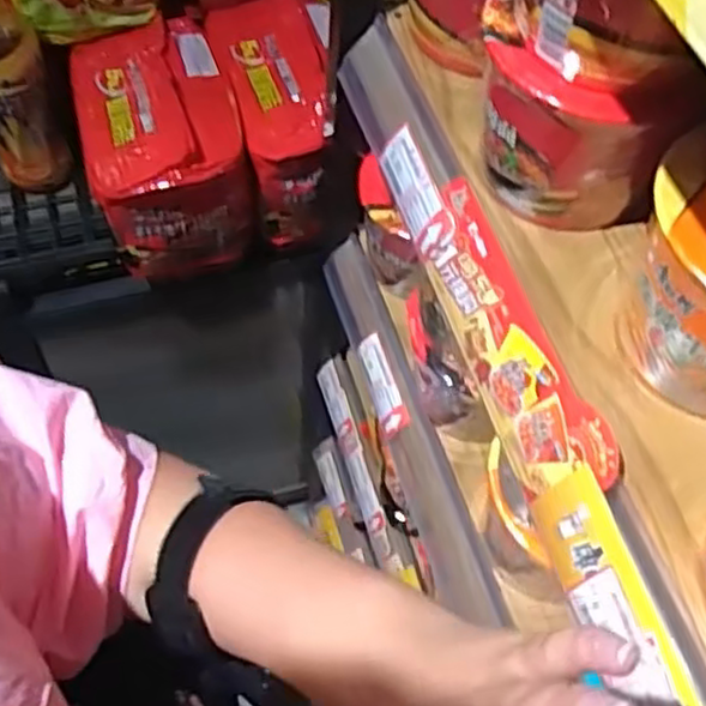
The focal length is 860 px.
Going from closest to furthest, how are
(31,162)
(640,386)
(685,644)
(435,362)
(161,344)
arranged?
(685,644) < (640,386) < (435,362) < (31,162) < (161,344)

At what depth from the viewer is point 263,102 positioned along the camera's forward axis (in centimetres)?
79.5

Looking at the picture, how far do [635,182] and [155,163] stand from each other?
0.40 m

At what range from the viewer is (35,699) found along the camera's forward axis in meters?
0.29

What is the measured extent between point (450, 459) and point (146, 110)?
39.7 centimetres

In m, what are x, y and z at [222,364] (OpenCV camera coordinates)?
(-0.182, 0.016, 1.196)

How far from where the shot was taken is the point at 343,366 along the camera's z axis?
3.280 ft

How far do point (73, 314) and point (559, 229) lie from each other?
1.768 feet

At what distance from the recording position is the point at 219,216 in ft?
2.50

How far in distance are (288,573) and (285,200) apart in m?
0.50

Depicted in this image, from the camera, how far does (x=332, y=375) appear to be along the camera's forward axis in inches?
39.32

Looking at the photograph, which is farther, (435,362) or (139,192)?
(139,192)

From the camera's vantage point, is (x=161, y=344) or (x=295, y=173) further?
(x=161, y=344)

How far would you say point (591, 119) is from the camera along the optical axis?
16.87 inches

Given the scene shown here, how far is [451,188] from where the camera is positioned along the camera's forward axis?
52.6 cm

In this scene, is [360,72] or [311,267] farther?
[311,267]

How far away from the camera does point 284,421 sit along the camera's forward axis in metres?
1.23

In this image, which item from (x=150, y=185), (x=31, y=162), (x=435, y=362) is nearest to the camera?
(x=435, y=362)

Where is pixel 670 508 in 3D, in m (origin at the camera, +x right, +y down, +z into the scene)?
(0.159, 0.078, 0.438)

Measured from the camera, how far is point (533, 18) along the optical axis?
42.3 centimetres

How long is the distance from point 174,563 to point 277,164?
1.468 feet

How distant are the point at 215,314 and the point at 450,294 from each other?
0.45m

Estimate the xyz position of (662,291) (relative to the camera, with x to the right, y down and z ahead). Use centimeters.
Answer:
(14.8, -2.9, 41.3)
